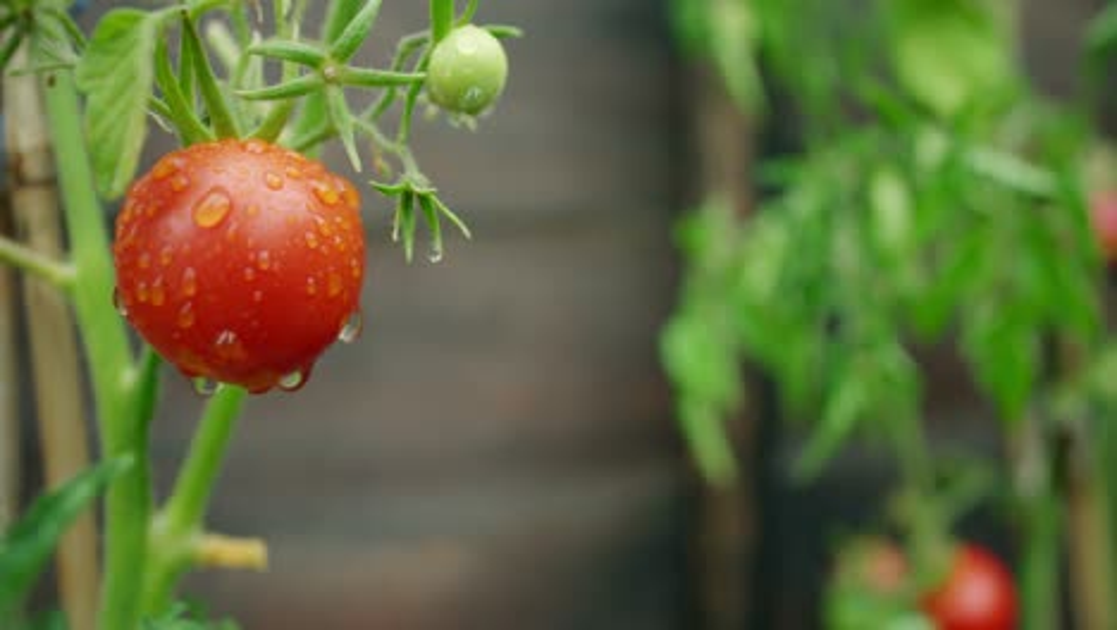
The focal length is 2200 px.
Query: What's the grasp width for the green unripe tomato seen at <466, 70> in meters?
Result: 0.014
Query: how wide the ripe tomato with water droplets seen at <242, 261> is in meters?
Result: 0.039
Query: Please tell me the depth of the green leaf seen at <118, 94> as seen from the camera. Give it in meters.
Result: 0.349
Query: Depth to the ripe tomato with water droplets seen at <242, 261>, please. Give it in meters.
Result: 0.351
Query: How far do you reckon the green unripe tomato seen at <466, 70> is from the ripe tomato with water droplets seen at <242, 261> in meters?
Result: 0.048
